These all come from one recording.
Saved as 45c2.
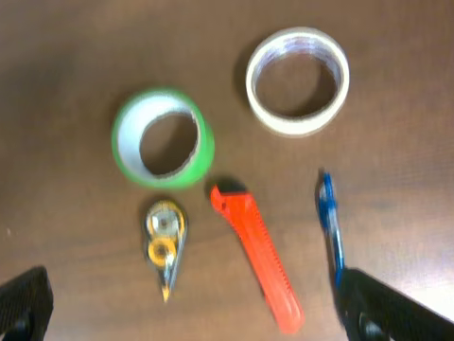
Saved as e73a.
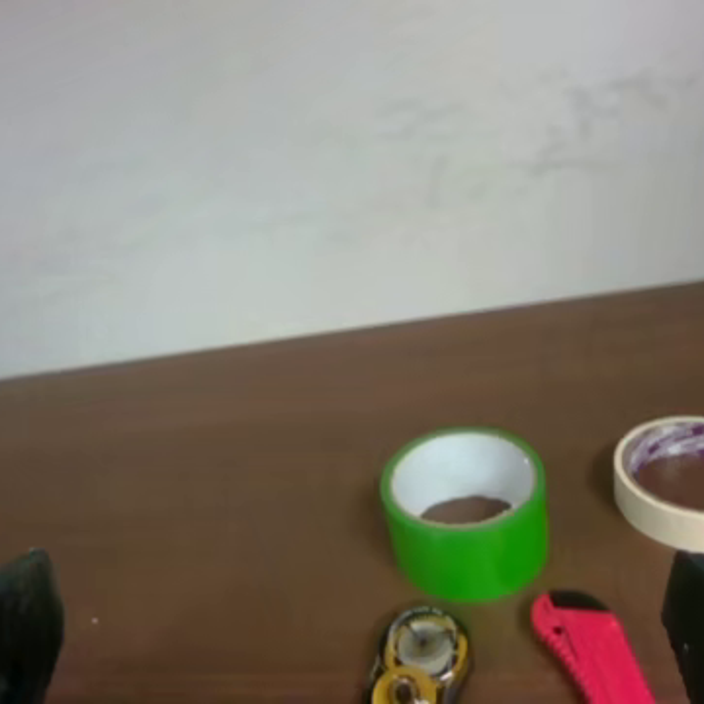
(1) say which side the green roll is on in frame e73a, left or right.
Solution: Right.
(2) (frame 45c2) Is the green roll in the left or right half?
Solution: Left.
